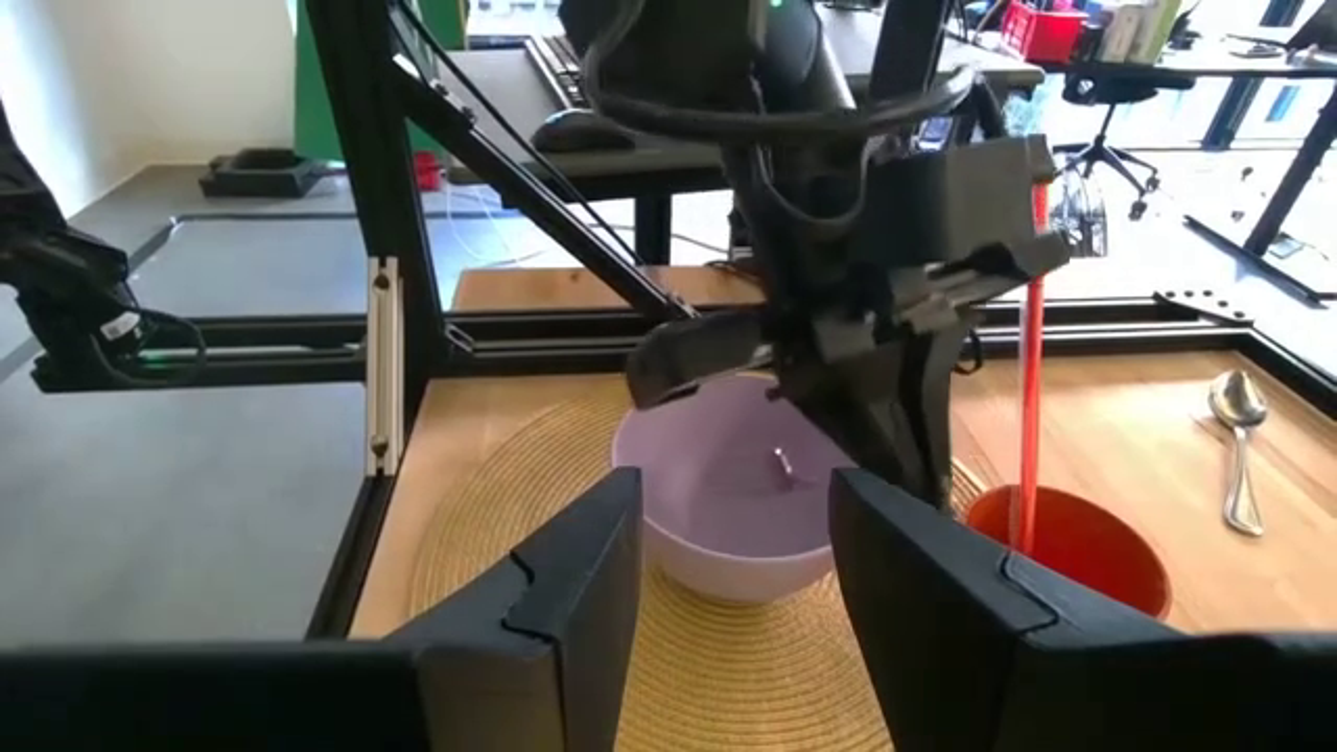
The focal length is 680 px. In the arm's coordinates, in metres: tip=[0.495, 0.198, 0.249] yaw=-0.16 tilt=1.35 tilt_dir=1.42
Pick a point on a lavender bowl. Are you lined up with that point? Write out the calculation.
Lavender bowl: pixel (732, 512)
Going straight down, the gripper lands: below the picture
Gap right in the picture ≈ 0.014 m
Gap up in the picture ≈ 0.226 m
Picture right, in the arm's axes = (cos(yaw), sin(yaw)) = (cos(-0.16), sin(-0.16)) = (0.987, -0.159)
Picture up, in the arm's axes = (-sin(yaw), cos(yaw)) = (0.159, 0.987)
Move = gap right · picture right + gap up · picture up = 0.014 · (0.987, -0.159) + 0.226 · (0.159, 0.987) = (0.050, 0.221) m
Target = tip + move = (0.495, 0.198) + (0.050, 0.221) = (0.545, 0.419) m
Length of the move = √(0.050² + 0.221²) = 0.227 m
Lined up (within 0.02 m)? 0.227 ≥ 0.02, so no
